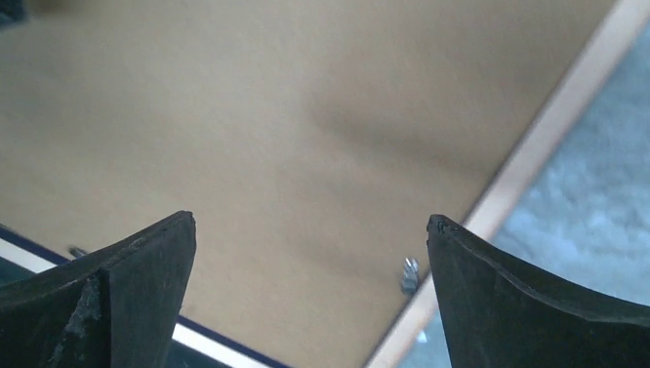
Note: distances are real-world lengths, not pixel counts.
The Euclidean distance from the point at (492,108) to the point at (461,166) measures 3.3 centimeters.
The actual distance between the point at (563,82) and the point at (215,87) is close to 17.2 centimeters.
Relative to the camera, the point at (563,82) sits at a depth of 19.5 centimeters.
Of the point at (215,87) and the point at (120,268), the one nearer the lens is the point at (120,268).
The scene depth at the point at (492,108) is 20.6 centimeters.
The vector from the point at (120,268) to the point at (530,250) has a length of 22.1 centimeters.
